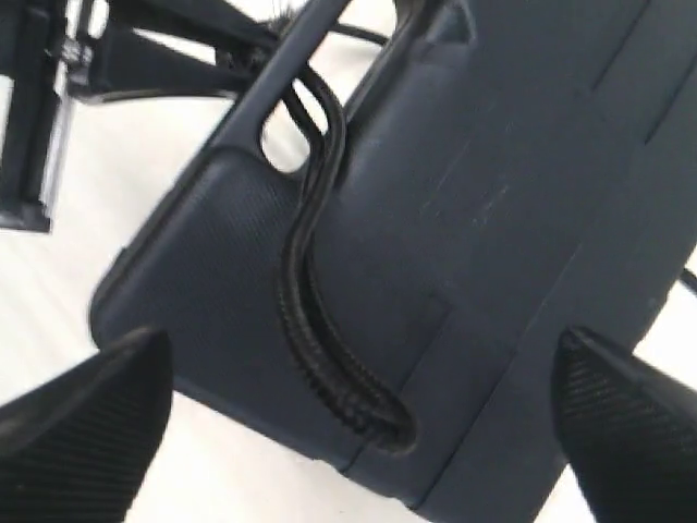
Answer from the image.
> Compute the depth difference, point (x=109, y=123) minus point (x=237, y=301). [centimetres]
Approximately 23.0 centimeters.
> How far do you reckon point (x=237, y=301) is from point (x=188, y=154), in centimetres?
Approximately 24.1 centimeters.
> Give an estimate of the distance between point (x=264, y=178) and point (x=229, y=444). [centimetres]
Approximately 22.0 centimeters.
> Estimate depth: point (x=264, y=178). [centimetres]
Approximately 16.2 centimeters.
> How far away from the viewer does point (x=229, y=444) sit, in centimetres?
Approximately 32.4 centimeters.
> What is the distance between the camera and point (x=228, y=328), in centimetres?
Approximately 16.3 centimeters.
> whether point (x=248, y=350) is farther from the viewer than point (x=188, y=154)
No.
